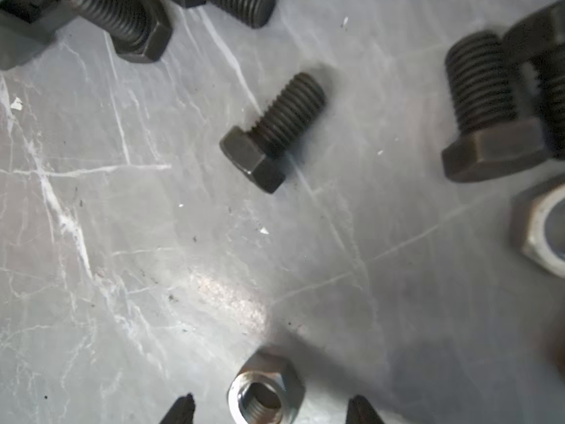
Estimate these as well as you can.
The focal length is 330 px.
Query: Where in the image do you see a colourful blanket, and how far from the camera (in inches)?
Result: no colourful blanket in this image
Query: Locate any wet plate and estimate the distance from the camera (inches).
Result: not found
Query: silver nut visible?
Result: yes
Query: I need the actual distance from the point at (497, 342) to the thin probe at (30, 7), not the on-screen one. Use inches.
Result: can't see any thin probe
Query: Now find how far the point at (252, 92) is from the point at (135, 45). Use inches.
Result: 1.9
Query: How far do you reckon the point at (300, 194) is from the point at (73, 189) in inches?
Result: 4.2
